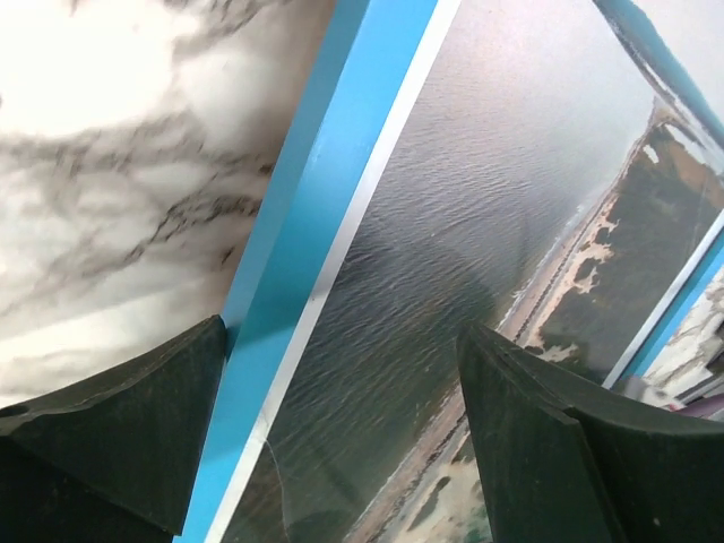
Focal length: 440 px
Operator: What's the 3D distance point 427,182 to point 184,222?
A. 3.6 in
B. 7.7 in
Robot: A
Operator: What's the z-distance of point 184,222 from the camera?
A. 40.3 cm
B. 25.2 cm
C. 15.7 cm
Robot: C
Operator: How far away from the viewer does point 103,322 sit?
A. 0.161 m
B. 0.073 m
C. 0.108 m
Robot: A
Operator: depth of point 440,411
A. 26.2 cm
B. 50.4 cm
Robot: A
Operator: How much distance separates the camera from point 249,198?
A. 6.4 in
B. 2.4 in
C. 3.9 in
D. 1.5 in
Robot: A
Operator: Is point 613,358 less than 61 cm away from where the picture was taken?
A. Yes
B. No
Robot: A
